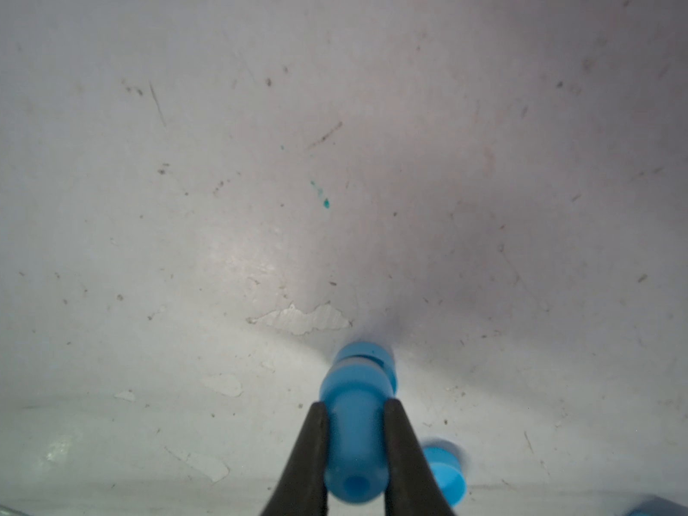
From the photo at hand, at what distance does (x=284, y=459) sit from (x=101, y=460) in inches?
3.60

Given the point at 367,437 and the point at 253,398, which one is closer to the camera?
the point at 367,437

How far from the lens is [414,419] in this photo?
0.409ft

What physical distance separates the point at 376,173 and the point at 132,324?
0.113 metres

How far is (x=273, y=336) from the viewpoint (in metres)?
0.118

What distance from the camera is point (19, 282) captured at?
0.394ft

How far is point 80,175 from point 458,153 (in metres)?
0.131

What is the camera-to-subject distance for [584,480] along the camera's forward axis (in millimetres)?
127

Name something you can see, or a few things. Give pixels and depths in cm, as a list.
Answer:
- blue stamp [357,443]: 7.8 cm
- blue cap [363,353]: 11.3 cm

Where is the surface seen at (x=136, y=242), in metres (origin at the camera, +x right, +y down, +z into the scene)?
(-0.077, -0.005, 0.111)

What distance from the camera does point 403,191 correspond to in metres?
0.097

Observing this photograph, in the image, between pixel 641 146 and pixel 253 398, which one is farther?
pixel 253 398

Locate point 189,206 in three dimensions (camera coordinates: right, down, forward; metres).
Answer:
(-0.055, -0.017, 0.105)

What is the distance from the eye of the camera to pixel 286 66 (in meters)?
0.089

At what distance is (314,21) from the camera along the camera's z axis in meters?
0.085

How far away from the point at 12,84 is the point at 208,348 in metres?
0.106

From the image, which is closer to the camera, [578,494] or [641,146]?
[641,146]

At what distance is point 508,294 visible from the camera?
4.12 inches
